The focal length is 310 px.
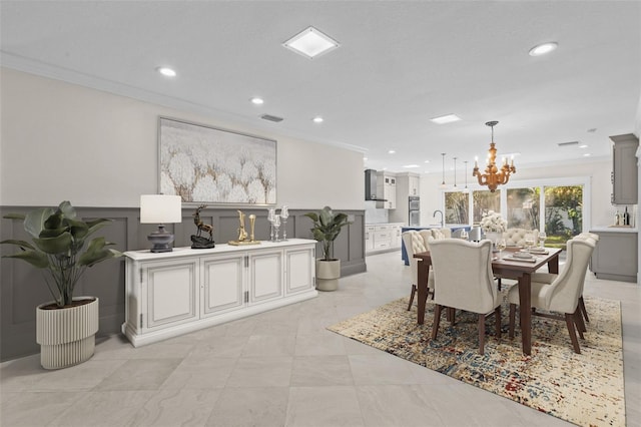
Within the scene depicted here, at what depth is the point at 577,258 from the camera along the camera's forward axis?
256cm

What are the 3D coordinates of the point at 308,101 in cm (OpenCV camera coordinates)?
(-14, -134, 371)

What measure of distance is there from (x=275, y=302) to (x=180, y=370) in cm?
163

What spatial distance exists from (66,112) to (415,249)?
3.87 m

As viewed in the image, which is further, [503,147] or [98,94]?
[503,147]

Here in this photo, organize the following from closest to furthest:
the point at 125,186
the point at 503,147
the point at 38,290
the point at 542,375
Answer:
the point at 542,375
the point at 38,290
the point at 125,186
the point at 503,147

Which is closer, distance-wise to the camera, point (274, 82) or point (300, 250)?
point (274, 82)

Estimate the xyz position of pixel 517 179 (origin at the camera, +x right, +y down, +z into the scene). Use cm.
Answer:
(558, -95, 879)

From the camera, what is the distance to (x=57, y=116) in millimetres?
2859

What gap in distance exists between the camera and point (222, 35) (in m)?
2.32

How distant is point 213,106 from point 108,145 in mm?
1259

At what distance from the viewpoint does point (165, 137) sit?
3.56 meters

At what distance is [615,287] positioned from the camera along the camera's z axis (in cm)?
489

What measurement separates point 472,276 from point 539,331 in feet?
3.97

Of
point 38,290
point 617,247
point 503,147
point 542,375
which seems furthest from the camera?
point 503,147

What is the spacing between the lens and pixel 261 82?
3.17 m

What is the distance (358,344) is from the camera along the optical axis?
2822 millimetres

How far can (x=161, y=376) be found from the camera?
2303 mm

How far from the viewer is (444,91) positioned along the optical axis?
336 cm

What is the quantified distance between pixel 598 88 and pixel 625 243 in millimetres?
3458

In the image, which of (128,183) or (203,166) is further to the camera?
(203,166)

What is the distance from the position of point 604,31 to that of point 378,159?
547 cm

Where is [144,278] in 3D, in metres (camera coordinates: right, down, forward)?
(-1.63, 0.60, 2.87)
